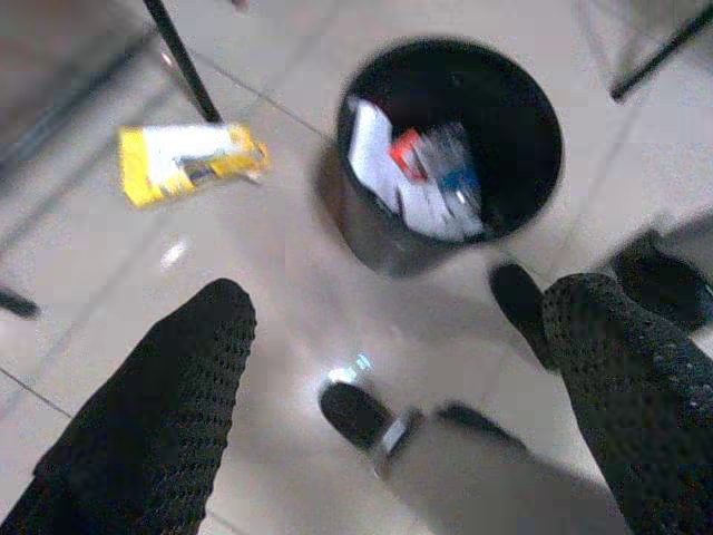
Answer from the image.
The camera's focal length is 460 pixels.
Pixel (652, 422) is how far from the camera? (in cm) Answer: 6.6 cm
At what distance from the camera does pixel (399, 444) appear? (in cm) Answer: 33.0 cm
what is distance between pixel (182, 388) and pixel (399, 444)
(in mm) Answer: 290 mm
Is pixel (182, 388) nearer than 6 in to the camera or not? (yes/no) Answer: yes
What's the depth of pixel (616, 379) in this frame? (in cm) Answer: 7.6 cm
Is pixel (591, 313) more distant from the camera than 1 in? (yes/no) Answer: yes
